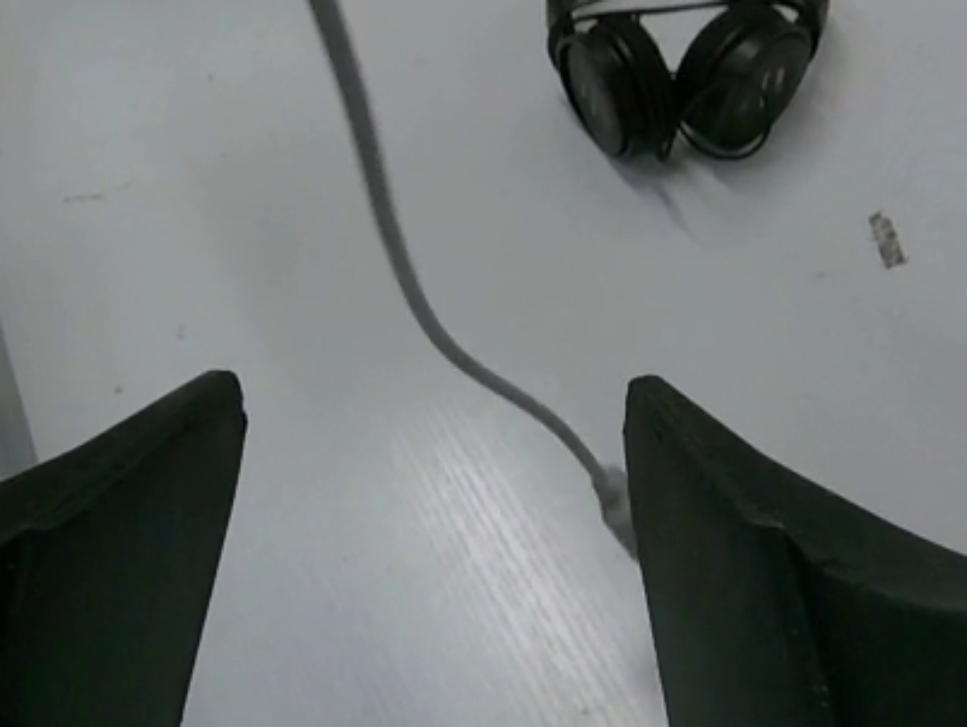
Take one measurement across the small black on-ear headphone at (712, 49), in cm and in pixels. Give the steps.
True span ≈ 12.8 cm
Opposite edges: (549, 49), (816, 49)
Apparent span = 816 − 549 = 267 px
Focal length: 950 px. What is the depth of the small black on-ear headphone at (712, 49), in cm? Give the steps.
Depth = focal length × true span / apparent span = 950 × 12.8 / 267 = 45.5 cm
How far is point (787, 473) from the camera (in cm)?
10.2
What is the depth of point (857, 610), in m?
0.061
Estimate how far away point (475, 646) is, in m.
0.351
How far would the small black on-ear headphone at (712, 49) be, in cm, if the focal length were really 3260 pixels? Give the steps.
Depth = focal length × true span / apparent span = 3260 × 12.8 / 267 = 156.3 cm
